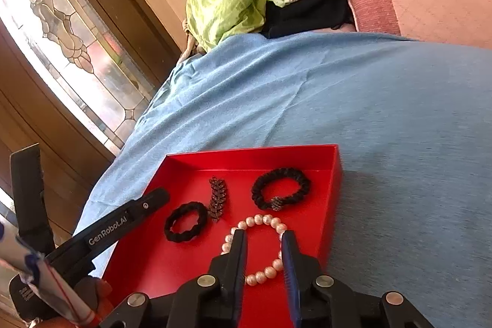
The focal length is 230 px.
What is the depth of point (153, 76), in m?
0.914
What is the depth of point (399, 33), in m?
0.350
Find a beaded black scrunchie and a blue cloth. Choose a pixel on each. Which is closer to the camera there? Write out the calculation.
Beaded black scrunchie: at (296, 174), depth: about 23.2 cm
Blue cloth: at (450, 139), depth: about 18.0 cm
Compare the depths: 18.0 < 23.2
Closer to the camera: blue cloth
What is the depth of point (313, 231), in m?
0.192
